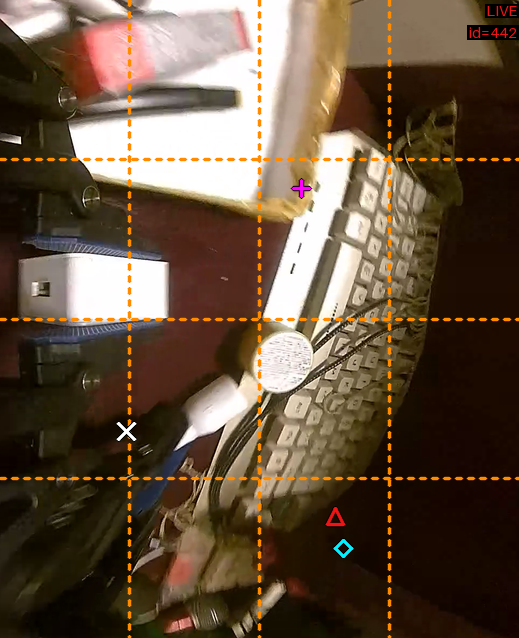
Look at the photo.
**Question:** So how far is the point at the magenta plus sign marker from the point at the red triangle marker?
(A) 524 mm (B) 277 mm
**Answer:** B

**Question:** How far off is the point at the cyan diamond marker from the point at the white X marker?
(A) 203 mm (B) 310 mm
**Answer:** A

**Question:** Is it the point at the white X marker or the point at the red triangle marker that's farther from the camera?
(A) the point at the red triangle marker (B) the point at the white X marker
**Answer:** A

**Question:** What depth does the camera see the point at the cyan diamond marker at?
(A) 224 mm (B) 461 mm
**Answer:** A

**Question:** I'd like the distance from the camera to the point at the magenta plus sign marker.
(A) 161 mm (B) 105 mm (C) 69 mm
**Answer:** A

